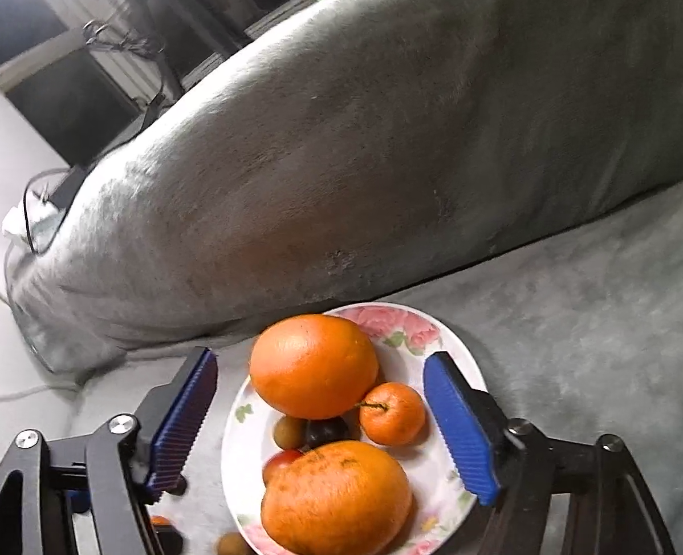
I'd like to know which is nearer the camera: the spot at <38, 198> or the spot at <300, 548>.
1) the spot at <38, 198>
2) the spot at <300, 548>
Answer: 2
The spot at <253, 418> is how far from the camera?
1) 237.2 centimeters
2) 23.6 centimeters
3) 109.8 centimeters
4) 50.9 centimeters
Answer: 2
Could you tell me how far apart the spot at <315, 340> and the spot at <163, 229> really are?
1) 12.9 centimeters
2) 7.5 centimeters
Answer: 1
